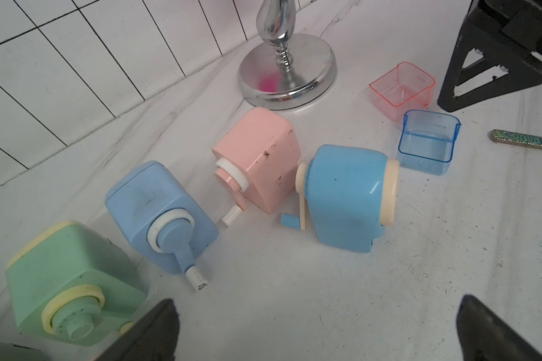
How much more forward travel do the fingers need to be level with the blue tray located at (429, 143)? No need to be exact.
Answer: It's 21 cm.
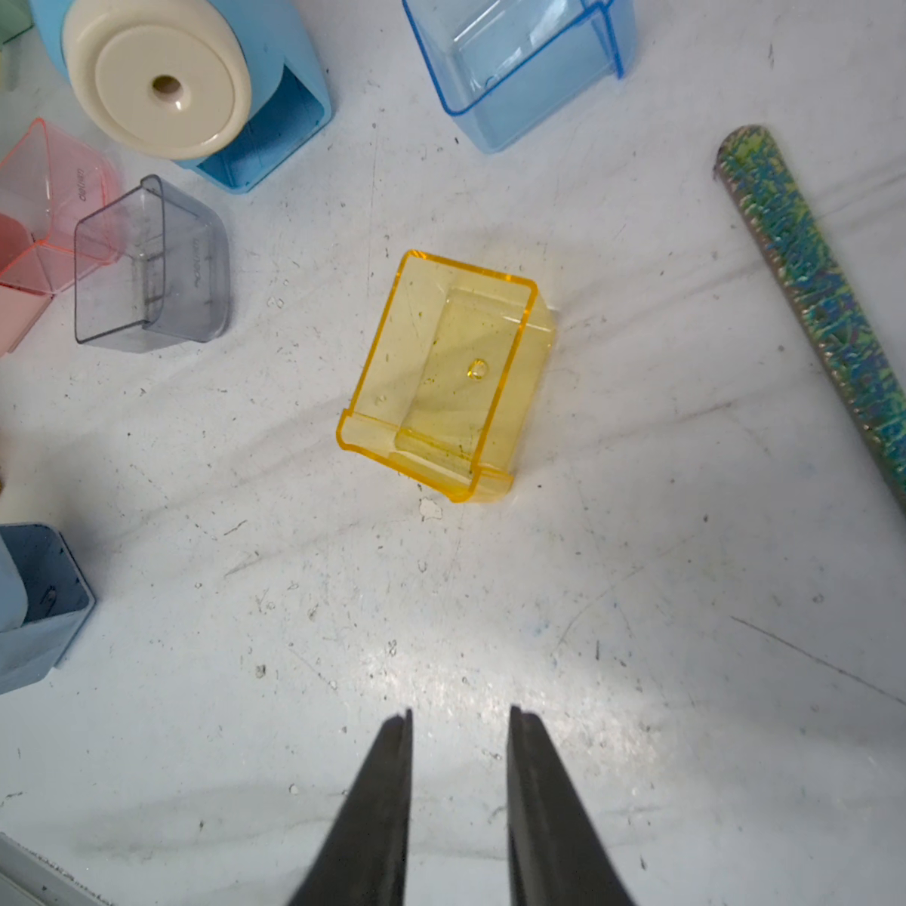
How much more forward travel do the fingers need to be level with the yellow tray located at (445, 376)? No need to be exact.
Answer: It's 11 cm.
